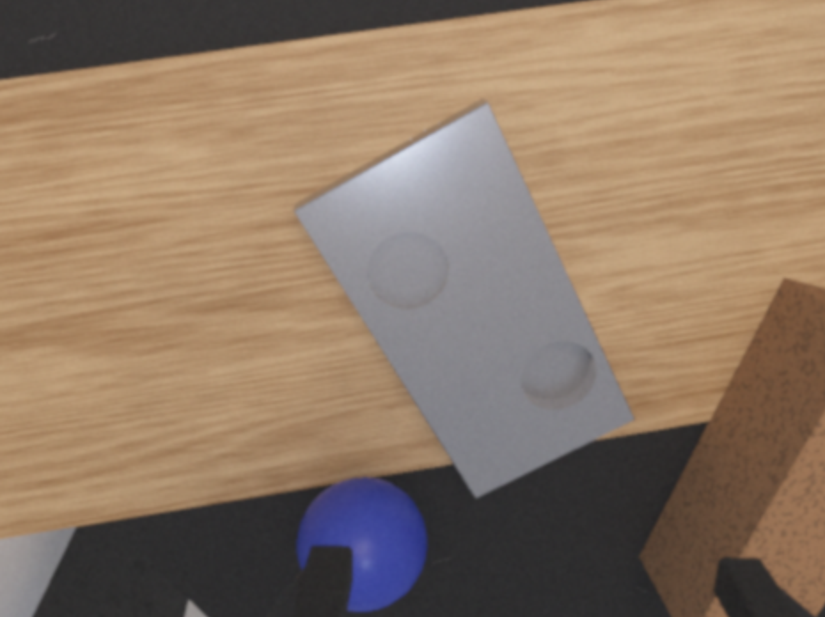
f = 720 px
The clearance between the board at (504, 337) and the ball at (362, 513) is 3 cm.
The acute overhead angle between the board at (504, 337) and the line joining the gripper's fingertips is 61°.
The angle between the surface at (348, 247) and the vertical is 90°.
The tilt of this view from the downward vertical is 24°.
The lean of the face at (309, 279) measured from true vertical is 90°.
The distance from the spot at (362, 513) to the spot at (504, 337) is 10 cm.
